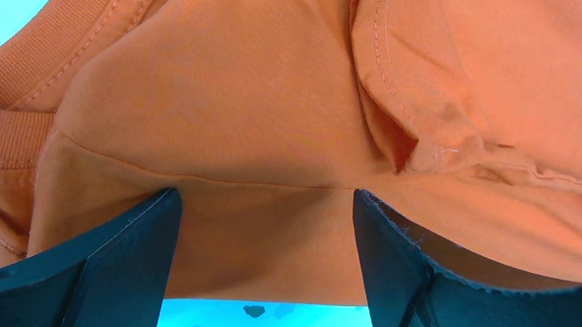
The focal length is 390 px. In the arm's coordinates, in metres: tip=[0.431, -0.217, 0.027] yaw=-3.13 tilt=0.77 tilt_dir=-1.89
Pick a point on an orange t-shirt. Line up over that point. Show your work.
Orange t-shirt: at (392, 46)
Spot straight below the gripper: (259, 191)
Error right in the picture ≈ 0.059 m
Error up in the picture ≈ 0.060 m
Picture right, in the arm's axes = (cos(yaw), sin(yaw)) = (cos(-3.13), sin(-3.13)) = (-1.000, -0.012)
Picture up, in the arm's axes = (-sin(yaw), cos(yaw)) = (0.012, -1.000)
Move = error right × picture right + error up × picture up = 0.059 × (-1.000, -0.012) + 0.060 × (0.012, -1.000) = (-0.058, -0.061) m
Goal = tip + move = (0.431, -0.217) + (-0.058, -0.061) = (0.373, -0.278) m
Distance to move = √((-0.058)² + (-0.061)²) = 0.084 m
Lined up to begin with (within 0.02 m)? 0.084 ≥ 0.02, so no
